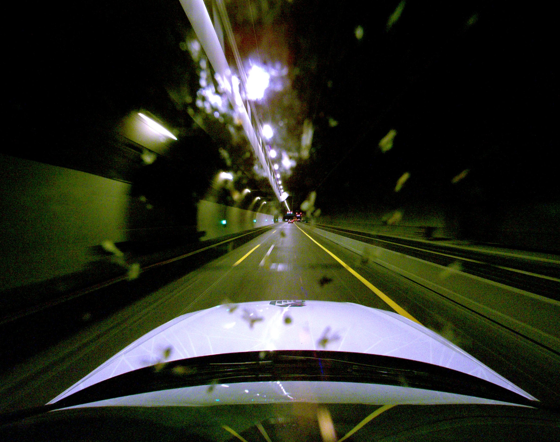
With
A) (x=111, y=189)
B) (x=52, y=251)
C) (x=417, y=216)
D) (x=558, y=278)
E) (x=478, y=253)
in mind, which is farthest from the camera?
(x=417, y=216)

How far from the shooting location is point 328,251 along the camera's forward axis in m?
10.2

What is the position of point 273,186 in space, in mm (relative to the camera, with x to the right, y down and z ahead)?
(-752, -4141, 26689)

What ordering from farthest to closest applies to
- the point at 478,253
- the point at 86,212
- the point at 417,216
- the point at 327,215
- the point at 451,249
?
the point at 327,215, the point at 417,216, the point at 451,249, the point at 478,253, the point at 86,212

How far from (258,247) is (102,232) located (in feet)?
22.7

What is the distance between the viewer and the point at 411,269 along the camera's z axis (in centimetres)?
521

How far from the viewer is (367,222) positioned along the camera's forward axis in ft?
93.3

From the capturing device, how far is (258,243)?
49.3 feet

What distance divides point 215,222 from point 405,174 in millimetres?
16215

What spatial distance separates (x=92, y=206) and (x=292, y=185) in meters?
35.9

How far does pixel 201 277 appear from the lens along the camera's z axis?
20.0 feet

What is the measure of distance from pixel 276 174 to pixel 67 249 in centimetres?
2384

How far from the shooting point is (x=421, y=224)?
16650 millimetres

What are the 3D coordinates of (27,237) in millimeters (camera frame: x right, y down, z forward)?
(-6257, 405, 5574)

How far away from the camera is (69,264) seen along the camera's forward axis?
6.46 m

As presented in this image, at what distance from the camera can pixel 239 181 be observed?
21.4m

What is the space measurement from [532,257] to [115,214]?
15.4 m

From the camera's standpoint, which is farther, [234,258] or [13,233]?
[234,258]

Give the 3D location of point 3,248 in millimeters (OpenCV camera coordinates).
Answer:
(-6265, 615, 5112)

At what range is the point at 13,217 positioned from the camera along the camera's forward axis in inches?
209

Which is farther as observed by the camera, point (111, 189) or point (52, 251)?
point (111, 189)

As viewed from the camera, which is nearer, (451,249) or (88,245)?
(88,245)

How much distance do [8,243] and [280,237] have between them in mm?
15044
